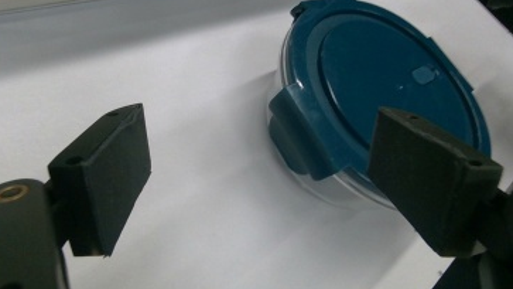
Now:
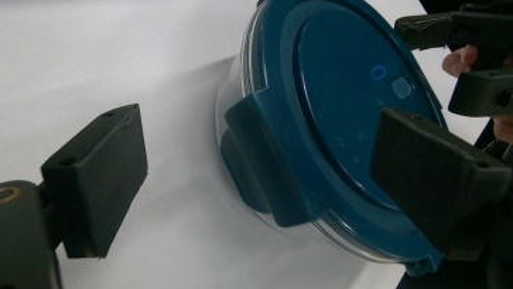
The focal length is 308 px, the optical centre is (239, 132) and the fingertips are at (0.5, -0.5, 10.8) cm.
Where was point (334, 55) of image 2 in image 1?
[354, 55]
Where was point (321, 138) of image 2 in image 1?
[343, 117]
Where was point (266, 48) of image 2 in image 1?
[295, 56]
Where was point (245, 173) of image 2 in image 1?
[287, 146]
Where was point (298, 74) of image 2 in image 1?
[322, 74]
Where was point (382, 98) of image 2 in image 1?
[402, 84]
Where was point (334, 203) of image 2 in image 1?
[355, 160]
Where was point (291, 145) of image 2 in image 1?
[318, 121]
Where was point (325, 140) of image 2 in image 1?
[347, 118]
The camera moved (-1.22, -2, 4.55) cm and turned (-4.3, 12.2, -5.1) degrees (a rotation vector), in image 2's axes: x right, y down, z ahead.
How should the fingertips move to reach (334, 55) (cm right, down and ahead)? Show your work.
Match in image 1: (354, 55)
Lens distortion: small
Without the rotation = (354, 55) rotated by (4.3, -12.2, 5.1) degrees = (292, 42)
Parallax in x = 292 - 334 = -42 px
Pixels from centre = 292 - 239 = 53 px
Depth = (focal length * move right - pixels from centre * move ahead) / parallax = (308 * (-1.22) - 53 * 4.55) / (-42) = (-375.76 - 241.15) / (-42) = -616.91 / (-42) = 14.7 cm
Right of the camera = (x - centre x) * depth / focal length = (334 - 239) * 14.7 / 308 = 4.5 cm
Down from the camera = (y - centre y) * depth / focal length = (55 - 132) * 14.7 / 308 = -3.7 cm
From the fingertips = (right, down, depth) - fingertips = (4.5, -3.7, 14.7) - (0.5, -0.5, 10.8) = (4.0, -3.2, 3.9) cm
Would the fingertips close on that exact spot? no
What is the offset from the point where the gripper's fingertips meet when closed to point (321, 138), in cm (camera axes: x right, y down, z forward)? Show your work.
Match in image 1: (343, 117)
Lens distortion: small
Without the rotation = (343, 117) rotated by (4.3, -12.2, 5.1) degrees = (276, 101)
Parallax in x = 276 - 321 = -45 px
Pixels from centre = 276 - 239 = 37 px
Depth = (focal length * move right - pixels from centre * move ahead) / parallax = (308 * (-1.22) - 37 * 4.55) / (-45) = (-375.76 - 168.35) / (-45) = -544.11 / (-45) = 12.1 cm
Right of the camera = (x - centre x) * depth / focal length = (321 - 239) * 12.1 / 308 = 3.2 cm
Down from the camera = (y - centre y) * depth / focal length = (138 - 132) * 12.1 / 308 = 0.2 cm
From the fingertips = (right, down, depth) - fingertips = (3.2, 0.2, 12.1) - (0.5, -0.5, 10.8) = (2.7, 0.7, 1.3) cm
Would the fingertips close on that exact spot? maybe
